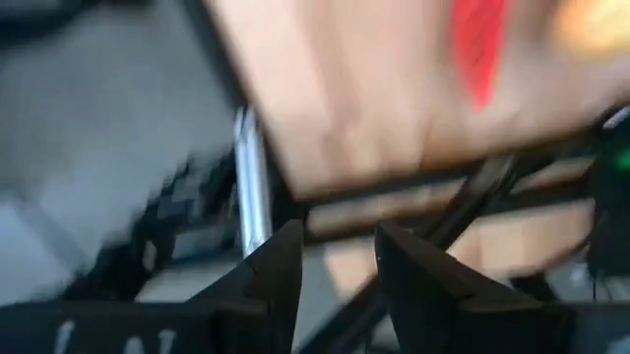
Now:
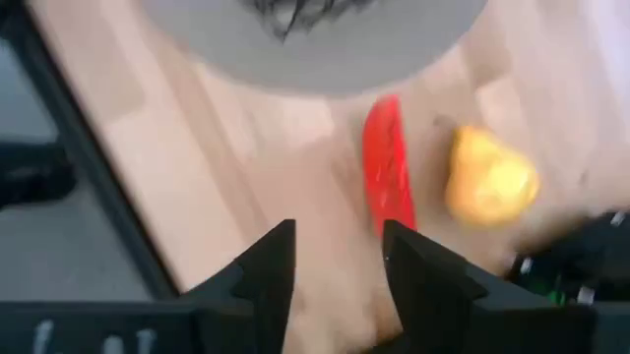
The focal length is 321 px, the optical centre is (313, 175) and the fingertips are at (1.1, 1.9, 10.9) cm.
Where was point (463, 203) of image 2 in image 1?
[567, 30]
